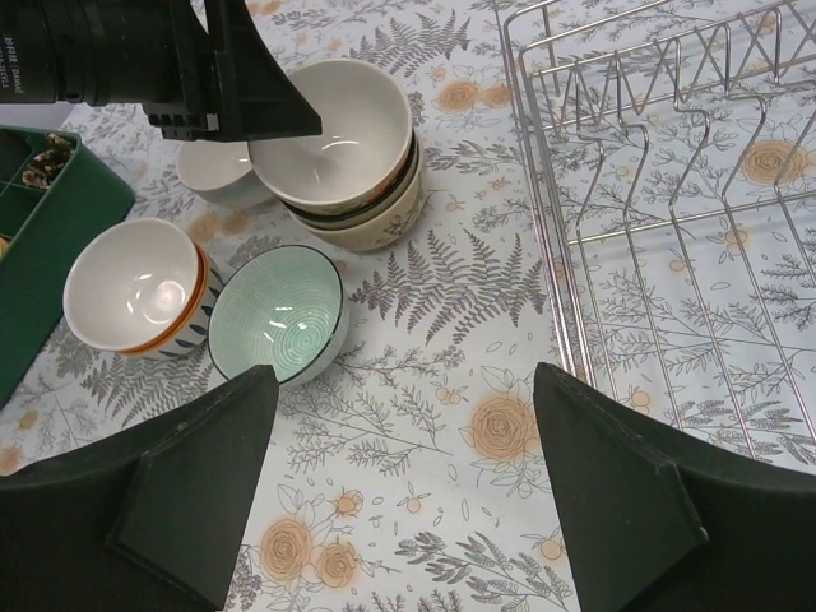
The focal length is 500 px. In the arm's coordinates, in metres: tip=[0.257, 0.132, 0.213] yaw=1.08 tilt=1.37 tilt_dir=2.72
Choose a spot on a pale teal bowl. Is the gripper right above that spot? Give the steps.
Pale teal bowl: at (278, 313)
Going straight down, the gripper lands at: (511, 480)
Gap right in the image ≈ -0.170 m
Gap up in the image ≈ 0.133 m
Image right, in the arm's axes = (cos(yaw), sin(yaw)) = (cos(1.08), sin(1.08)) = (0.471, 0.882)
Image up, in the arm's axes = (-sin(yaw), cos(yaw)) = (-0.882, 0.471)
Move = gap right * image right + gap up * image up = -0.170 * (0.471, 0.882) + 0.133 * (-0.882, 0.471) = (-0.197, -0.087) m
New position = tip + move = (0.257, 0.132) + (-0.197, -0.087) = (0.060, 0.045) m
Length of the move = sqrt((-0.197)^2 + (-0.087)^2) = 0.215 m
Lined up (within 0.02 m)? 0.215 >= 0.02, so no
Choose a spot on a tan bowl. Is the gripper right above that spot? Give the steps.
Tan bowl: at (380, 230)
Going straight down, the gripper lands at: (511, 480)
Gap right in the image ≈ -0.072 m
Gap up in the image ≈ 0.173 m
Image right, in the arm's axes = (cos(yaw), sin(yaw)) = (cos(1.08), sin(1.08)) = (0.471, 0.882)
Image up, in the arm's axes = (-sin(yaw), cos(yaw)) = (-0.882, 0.471)
Move = gap right * image right + gap up * image up = -0.072 * (0.471, 0.882) + 0.173 * (-0.882, 0.471) = (-0.186, 0.018) m
New position = tip + move = (0.257, 0.132) + (-0.186, 0.018) = (0.071, 0.150) m
Length of the move = sqrt((-0.186)^2 + 0.018^2) = 0.187 m
Lined up (within 0.02 m)? 0.187 >= 0.02, so no
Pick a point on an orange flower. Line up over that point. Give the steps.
Orange flower: at (287, 538)
Going straight down, the gripper lands at: (511, 480)
Gap right in the image ≈ -0.158 m
Gap up in the image ≈ -0.032 m
Image right, in the arm's axes = (cos(yaw), sin(yaw)) = (cos(1.08), sin(1.08)) = (0.471, 0.882)
Image up, in the arm's axes = (-sin(yaw), cos(yaw)) = (-0.882, 0.471)
Move = gap right * image right + gap up * image up = -0.158 * (0.471, 0.882) + (-0.032) * (-0.882, 0.471) = (-0.046, -0.154) m
New position = tip + move = (0.257, 0.132) + (-0.046, -0.154) = (0.211, -0.022) m
Length of the move = sqrt((-0.046)^2 + (-0.154)^2) = 0.161 m
Lined up before the move (within 0.02 m)? 0.161 >= 0.02, so no
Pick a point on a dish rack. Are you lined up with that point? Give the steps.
Dish rack: at (667, 153)
Going straight down, the gripper lands at: (511, 480)
Gap right in the image ≈ 0.138 m
Gap up in the image ≈ 0.227 m
Image right, in the arm's axes = (cos(yaw), sin(yaw)) = (cos(1.08), sin(1.08)) = (0.471, 0.882)
Image up, in the arm's axes = (-sin(yaw), cos(yaw)) = (-0.882, 0.471)
Move = gap right * image right + gap up * image up = 0.138 * (0.471, 0.882) + 0.227 * (-0.882, 0.471) = (-0.135, 0.229) m
New position = tip + move = (0.257, 0.132) + (-0.135, 0.229) = (0.122, 0.361) m
Length of the move = sqrt((-0.135)^2 + 0.229^2) = 0.266 m
Lined up (within 0.02 m)? 0.266 >= 0.02, so no
